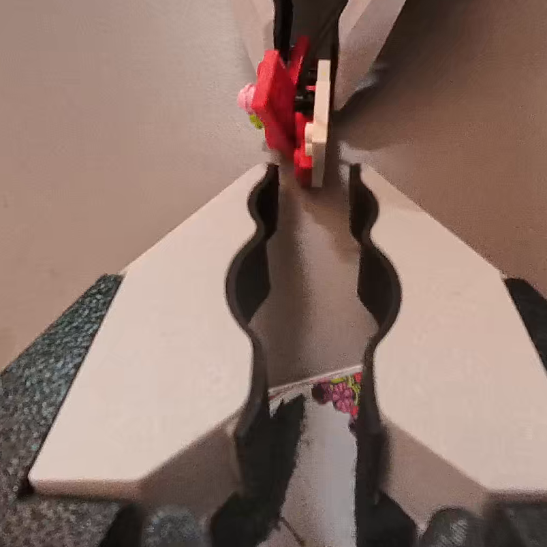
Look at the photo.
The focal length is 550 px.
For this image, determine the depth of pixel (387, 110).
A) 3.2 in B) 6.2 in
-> B)
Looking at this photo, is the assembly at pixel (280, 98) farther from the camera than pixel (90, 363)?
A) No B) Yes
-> B)
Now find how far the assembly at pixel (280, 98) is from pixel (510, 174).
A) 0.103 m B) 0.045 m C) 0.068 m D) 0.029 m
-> C)
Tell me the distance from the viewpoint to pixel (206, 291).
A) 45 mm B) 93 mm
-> B)
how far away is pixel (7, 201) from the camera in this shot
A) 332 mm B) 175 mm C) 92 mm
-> B)
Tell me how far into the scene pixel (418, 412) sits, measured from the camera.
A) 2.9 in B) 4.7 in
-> A)
